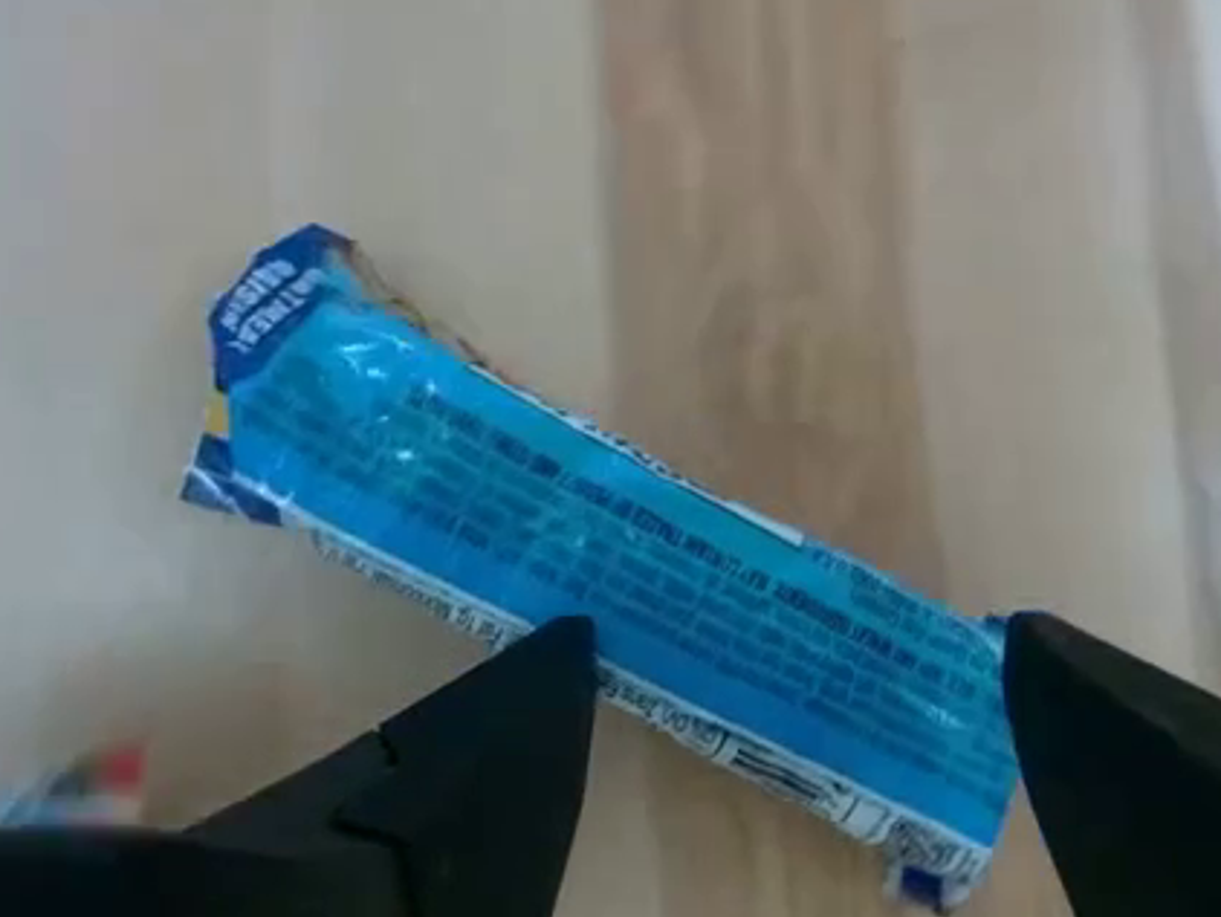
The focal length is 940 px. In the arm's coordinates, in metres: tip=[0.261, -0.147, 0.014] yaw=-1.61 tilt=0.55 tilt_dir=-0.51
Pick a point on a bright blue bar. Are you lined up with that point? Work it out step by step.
Bright blue bar: pixel (614, 649)
Spot straight below the gripper: (793, 661)
Error right in the picture ≈ -0.022 m
Error up in the picture ≈ 0.001 m
Picture right, in the arm's axes = (cos(yaw), sin(yaw)) = (cos(-1.61), sin(-1.61)) = (-0.039, -0.999)
Picture up, in the arm's axes = (-sin(yaw), cos(yaw)) = (0.999, -0.039)
Move = error right * picture right + error up * picture up = -0.022 * (-0.039, -0.999) + 0.001 * (0.999, -0.039) = (0.002, 0.022) m
Goal = tip + move = (0.261, -0.147) + (0.002, 0.022) = (0.263, -0.125) m
Distance to move = sqrt(0.002^2 + 0.022^2) = 0.022 m
Lined up (within 0.02 m)? 0.022 >= 0.02, so no
